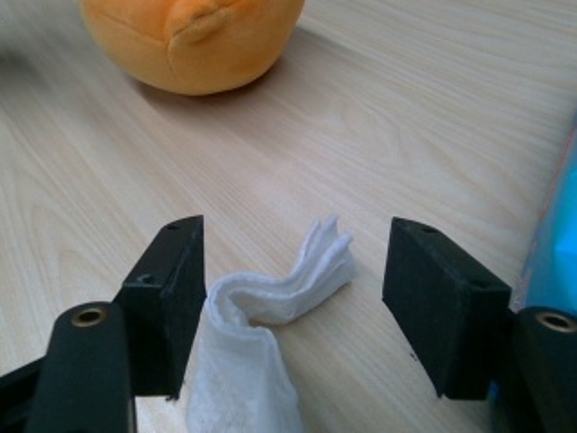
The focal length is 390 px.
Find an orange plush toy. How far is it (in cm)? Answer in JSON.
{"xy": [195, 47], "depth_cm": 20.9}
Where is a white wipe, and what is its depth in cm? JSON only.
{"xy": [242, 396], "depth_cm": 13.9}
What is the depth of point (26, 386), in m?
0.064
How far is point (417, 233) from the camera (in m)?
0.090
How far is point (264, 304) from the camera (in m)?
0.149
